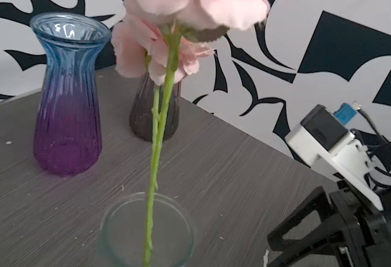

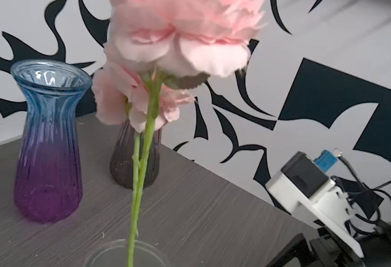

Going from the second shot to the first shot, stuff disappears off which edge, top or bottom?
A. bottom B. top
B
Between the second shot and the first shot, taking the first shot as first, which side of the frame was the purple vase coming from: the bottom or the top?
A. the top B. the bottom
A
